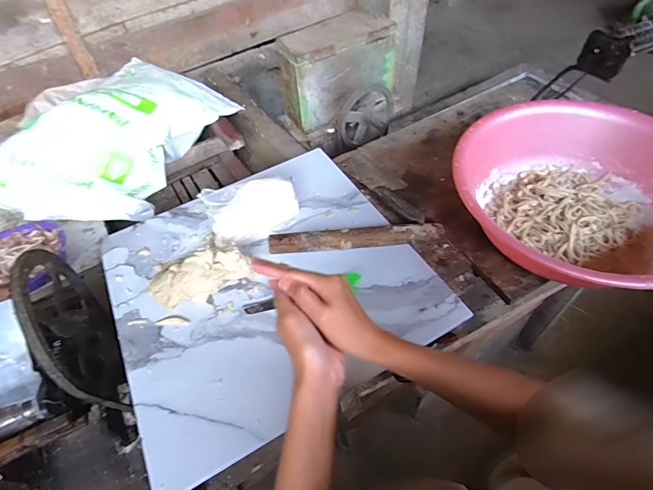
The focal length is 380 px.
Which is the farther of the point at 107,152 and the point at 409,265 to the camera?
the point at 107,152

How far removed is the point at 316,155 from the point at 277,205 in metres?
0.188

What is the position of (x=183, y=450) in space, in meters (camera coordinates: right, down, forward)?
(-0.188, 0.270, 0.496)

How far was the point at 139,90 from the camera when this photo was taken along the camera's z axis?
1.092 m

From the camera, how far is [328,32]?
3.514ft

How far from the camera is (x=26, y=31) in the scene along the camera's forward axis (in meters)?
1.232

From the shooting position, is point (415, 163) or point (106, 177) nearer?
point (415, 163)

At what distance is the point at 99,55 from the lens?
1396mm

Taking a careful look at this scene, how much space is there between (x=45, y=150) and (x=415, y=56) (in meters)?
1.770

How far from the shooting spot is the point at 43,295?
1.998 ft

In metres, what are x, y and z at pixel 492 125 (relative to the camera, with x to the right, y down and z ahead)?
(0.311, -0.223, 0.703)

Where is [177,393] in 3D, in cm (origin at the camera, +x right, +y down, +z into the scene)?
(-21.3, 21.3, 53.9)

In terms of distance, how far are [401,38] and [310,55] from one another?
1.132 meters

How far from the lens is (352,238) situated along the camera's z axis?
25.47 inches

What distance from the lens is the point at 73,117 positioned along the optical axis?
40.64 inches

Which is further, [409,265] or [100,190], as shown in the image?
[100,190]

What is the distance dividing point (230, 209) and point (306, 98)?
0.557 metres

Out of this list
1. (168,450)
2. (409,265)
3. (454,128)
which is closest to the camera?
(168,450)

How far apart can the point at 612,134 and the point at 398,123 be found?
1.398 meters

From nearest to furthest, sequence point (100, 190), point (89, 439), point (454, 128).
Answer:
point (89, 439), point (454, 128), point (100, 190)

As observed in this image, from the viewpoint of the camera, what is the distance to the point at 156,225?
74.8cm

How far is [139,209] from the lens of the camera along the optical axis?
40.32 inches

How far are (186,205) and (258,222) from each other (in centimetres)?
17.9
